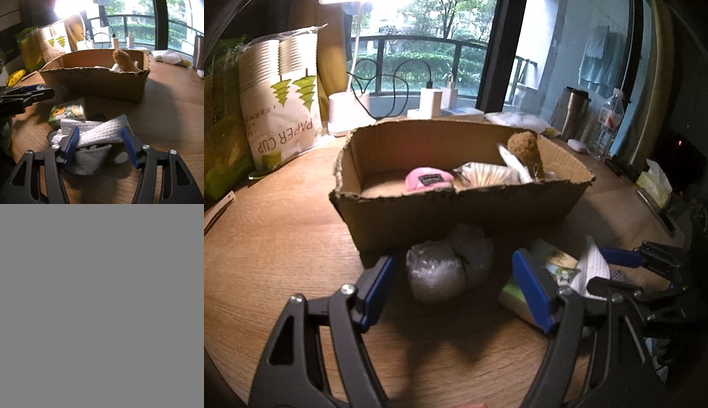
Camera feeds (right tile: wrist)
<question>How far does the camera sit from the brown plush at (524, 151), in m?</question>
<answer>0.216</answer>
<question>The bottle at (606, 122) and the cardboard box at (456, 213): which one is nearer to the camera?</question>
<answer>cardboard box</answer>
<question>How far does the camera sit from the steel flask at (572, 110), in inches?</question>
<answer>16.9</answer>
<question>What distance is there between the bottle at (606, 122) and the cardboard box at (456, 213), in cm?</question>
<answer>53.0</answer>
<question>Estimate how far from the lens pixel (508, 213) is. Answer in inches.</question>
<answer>6.4</answer>
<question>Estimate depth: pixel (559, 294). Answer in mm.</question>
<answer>69</answer>
